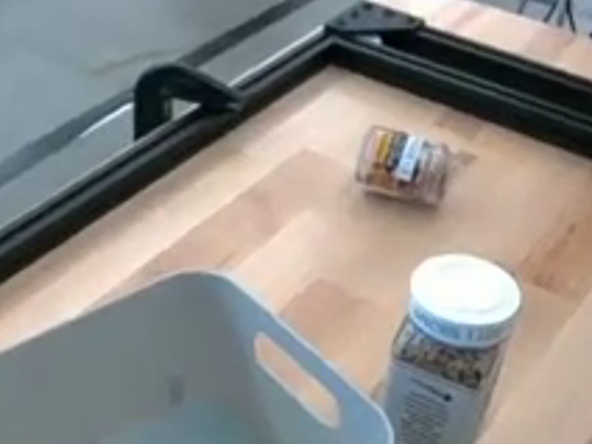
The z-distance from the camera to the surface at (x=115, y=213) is 0.581 meters.
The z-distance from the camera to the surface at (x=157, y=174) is 0.613 meters.
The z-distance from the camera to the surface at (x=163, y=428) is 0.434 meters.
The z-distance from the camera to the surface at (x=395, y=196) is 0.603 meters.
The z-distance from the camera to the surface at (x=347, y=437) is 0.374 meters.
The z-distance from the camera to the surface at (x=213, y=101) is 0.652 meters.
